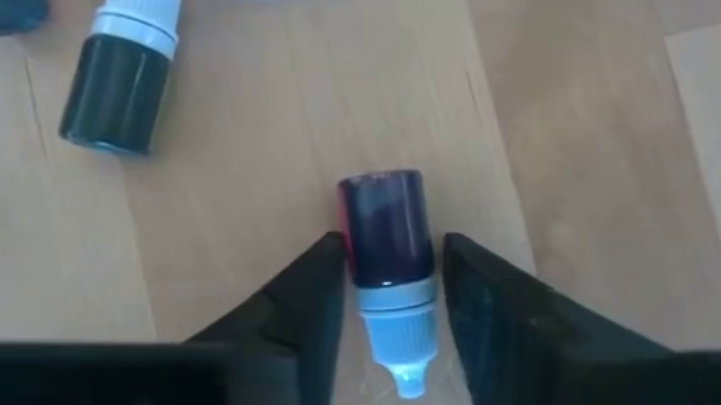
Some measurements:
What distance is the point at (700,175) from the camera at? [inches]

4.5 inches

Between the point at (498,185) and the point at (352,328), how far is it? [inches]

1.9 inches

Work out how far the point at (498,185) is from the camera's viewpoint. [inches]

4.4 inches

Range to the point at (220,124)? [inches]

4.3 inches

